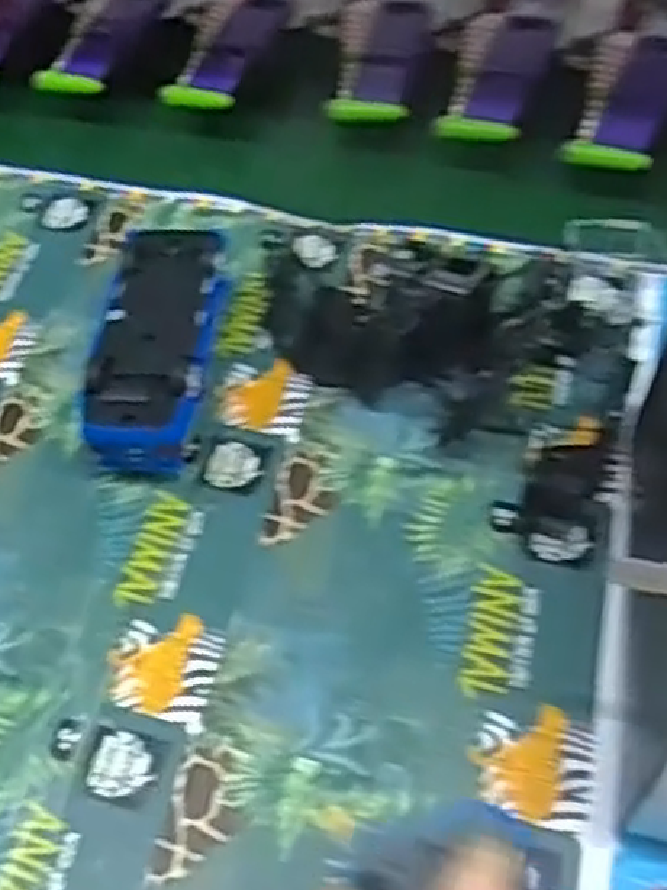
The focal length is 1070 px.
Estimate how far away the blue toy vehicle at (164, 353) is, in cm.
49.9
